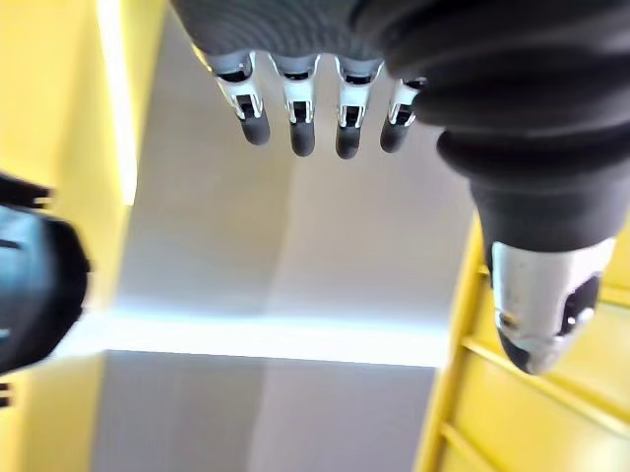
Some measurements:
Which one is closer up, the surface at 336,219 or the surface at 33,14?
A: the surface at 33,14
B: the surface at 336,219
A
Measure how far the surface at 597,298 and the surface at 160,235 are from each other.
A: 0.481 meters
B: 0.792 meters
B
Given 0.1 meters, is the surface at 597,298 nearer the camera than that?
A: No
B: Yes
B
